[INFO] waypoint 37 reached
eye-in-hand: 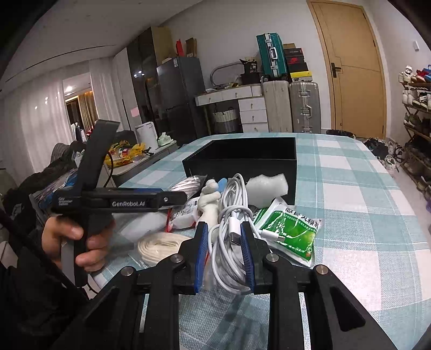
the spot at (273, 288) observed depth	6.1 cm
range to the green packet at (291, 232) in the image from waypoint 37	16.4 cm
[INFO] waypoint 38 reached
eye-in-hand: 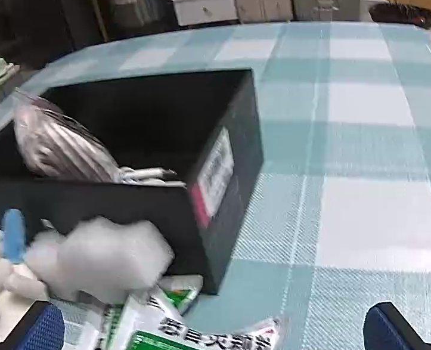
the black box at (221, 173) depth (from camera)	18.0 cm
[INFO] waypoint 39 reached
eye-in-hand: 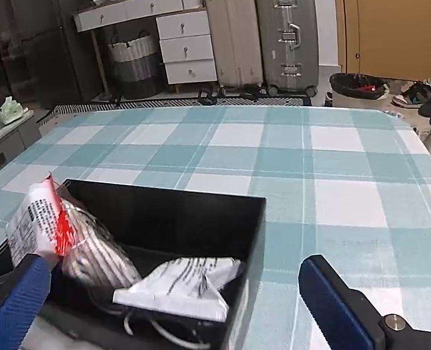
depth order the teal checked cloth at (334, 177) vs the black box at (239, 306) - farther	the teal checked cloth
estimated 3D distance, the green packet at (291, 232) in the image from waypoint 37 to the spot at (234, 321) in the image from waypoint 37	10.9 cm
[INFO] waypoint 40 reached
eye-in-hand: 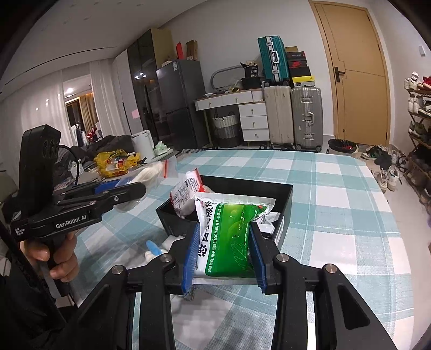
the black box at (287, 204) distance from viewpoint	20.2 cm
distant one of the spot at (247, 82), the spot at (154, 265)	the spot at (247, 82)
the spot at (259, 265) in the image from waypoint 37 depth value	7.6 cm
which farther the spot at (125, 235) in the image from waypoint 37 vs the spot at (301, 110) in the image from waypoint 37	the spot at (301, 110) in the image from waypoint 37
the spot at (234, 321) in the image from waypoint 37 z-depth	10.9 cm
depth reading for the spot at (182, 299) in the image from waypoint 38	17.7 cm
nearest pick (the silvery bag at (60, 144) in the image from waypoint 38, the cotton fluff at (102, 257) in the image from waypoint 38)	the cotton fluff
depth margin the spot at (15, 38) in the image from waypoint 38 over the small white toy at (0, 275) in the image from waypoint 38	219.3 cm
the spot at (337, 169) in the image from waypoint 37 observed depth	29.6 cm
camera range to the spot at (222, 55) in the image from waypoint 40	189.5 cm
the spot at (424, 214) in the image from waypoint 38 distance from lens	20.2 cm
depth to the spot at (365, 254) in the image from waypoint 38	18.9 cm
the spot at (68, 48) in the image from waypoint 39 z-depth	196.4 cm
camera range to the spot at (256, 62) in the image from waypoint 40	158.6 cm
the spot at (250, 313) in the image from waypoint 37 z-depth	11.3 cm
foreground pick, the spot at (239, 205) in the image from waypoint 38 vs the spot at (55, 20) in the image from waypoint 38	the spot at (239, 205) in the image from waypoint 38
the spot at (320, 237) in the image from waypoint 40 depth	22.3 cm
